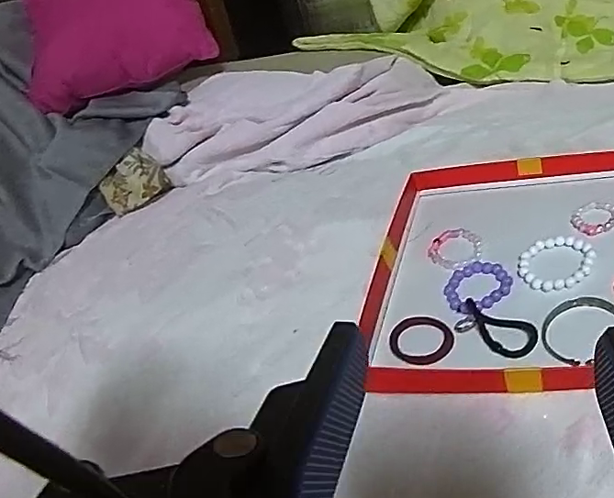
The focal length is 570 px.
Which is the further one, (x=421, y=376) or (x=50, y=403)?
(x=50, y=403)

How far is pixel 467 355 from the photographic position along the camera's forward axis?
412mm

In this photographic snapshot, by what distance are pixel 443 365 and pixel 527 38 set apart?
644 mm

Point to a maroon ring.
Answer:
(396, 340)

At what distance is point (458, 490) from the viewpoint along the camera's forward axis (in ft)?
1.106

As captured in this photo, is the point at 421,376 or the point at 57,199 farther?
the point at 57,199

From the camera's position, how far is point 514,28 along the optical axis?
0.846 meters

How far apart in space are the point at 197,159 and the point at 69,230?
24.3 centimetres

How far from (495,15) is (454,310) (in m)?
0.657

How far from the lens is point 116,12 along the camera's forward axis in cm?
94.7

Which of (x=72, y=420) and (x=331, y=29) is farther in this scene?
(x=331, y=29)

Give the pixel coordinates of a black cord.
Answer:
[499, 340]

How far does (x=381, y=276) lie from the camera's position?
1.615 ft

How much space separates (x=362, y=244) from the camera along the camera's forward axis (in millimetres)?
583

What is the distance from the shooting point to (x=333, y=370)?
4.29 inches

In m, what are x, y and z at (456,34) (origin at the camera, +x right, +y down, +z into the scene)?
(0.253, -0.379, 0.918)

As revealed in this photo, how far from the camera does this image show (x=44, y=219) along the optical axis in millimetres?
868

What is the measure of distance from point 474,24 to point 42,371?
2.827 feet

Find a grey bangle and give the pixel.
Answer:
[582, 304]

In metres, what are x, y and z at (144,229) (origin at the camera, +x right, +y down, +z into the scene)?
(-0.239, -0.023, 0.798)

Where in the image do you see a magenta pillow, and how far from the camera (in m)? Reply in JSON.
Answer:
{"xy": [118, 10], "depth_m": 0.947}

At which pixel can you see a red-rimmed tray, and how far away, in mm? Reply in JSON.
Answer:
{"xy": [559, 166], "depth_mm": 528}
